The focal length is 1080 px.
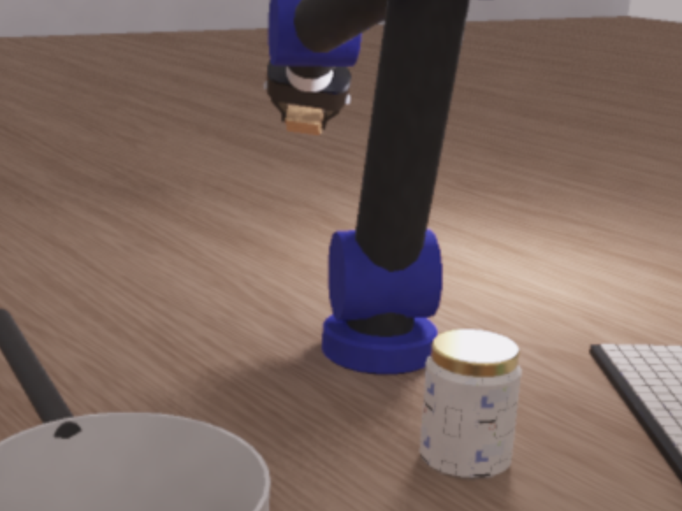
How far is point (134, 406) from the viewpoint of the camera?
1064 mm

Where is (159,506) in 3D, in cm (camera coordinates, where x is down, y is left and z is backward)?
(19.1, 13.8, -81.2)

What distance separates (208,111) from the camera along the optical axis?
2.64 metres

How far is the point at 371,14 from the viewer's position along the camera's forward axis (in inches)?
44.99

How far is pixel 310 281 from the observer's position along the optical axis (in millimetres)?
1453

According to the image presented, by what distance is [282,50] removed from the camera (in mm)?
1382

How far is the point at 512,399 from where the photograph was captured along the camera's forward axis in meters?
0.94

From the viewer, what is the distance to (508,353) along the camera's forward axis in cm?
94.1

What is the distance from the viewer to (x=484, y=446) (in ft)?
3.09

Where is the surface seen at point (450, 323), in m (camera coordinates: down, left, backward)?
(0.084, -0.134, -1.326)

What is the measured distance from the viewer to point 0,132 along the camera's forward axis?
2292 millimetres

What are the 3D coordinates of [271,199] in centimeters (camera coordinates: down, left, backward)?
(-9.7, 12.0, -186.2)
